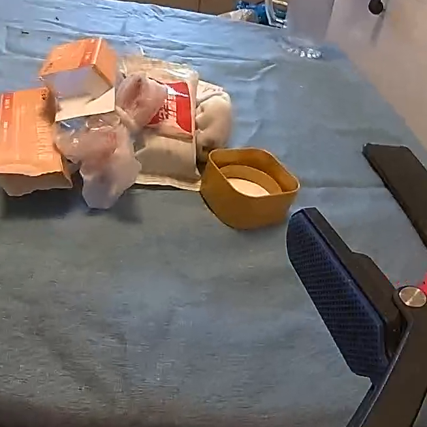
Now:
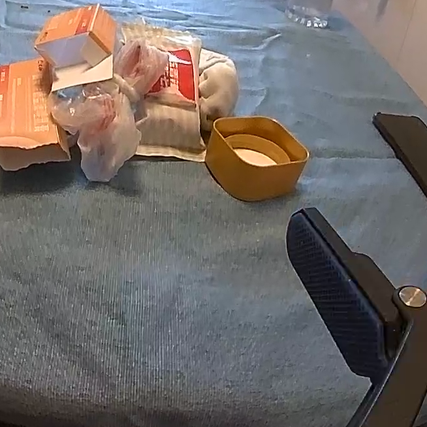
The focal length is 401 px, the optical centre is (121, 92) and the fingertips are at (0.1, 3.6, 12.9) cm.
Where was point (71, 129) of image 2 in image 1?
[73, 158]
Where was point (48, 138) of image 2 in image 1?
[52, 166]
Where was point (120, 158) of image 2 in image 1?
[120, 187]
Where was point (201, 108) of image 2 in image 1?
[197, 140]
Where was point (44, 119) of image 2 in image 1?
[47, 148]
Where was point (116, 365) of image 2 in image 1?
[115, 381]
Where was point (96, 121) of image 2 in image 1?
[98, 151]
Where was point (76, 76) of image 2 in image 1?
[79, 107]
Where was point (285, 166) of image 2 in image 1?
[276, 197]
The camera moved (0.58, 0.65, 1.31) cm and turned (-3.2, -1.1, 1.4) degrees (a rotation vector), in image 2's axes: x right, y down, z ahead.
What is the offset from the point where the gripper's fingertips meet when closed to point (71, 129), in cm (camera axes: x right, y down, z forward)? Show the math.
Match in image 1: (73, 158)
Lens distortion: small
Without the rotation = (73, 158) rotated by (3.2, 1.1, -1.4) degrees = (82, 136)
Shift in x = 82 - 71 = 11 px
Pixels from centre = 82 - 121 = -39 px
Depth = (focal length * move right - pixels from centre * move ahead) / shift = (401 * 0.58 - (-39) * 1.31) / 11 = (232.58 - (-51.09)) / 11 = 283.67 / 11 = 25.8 cm
Right of the camera = (x - centre x) * depth / focal length = (71 - 121) * 25.8 / 401 = -3.2 cm
Down from the camera = (y - centre y) * depth / focal length = (129 - 92) * 25.8 / 401 = 2.4 cm
Offset = (right, down, depth) - fingertips = (-3.2, 2.4, 25.8) - (0.1, 3.6, 12.9) = (-3.3, -1.2, 12.9) cm
Between the fingers? no
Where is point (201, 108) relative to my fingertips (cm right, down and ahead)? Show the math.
Match in image 1: (197, 140)
Lens distortion: small
Without the rotation = (197, 140) rotated by (3.2, 1.1, -1.4) degrees = (205, 116)
Shift in y = 116 - 108 = 8 px, too small to triangulate
Estimated depth ~ 31.2 cm
Right of the camera = (x - centre x) * depth / focal length = (201 - 121) * 31.2 / 401 = 6.2 cm
Down from the camera = (y - centre y) * depth / focal length = (108 - 92) * 31.2 / 401 = 1.2 cm
Offset = (right, down, depth) - fingertips = (6.2, 1.2, 31.2) - (0.1, 3.6, 12.9) = (6.1, -2.4, 18.3) cm
Between the fingers? no
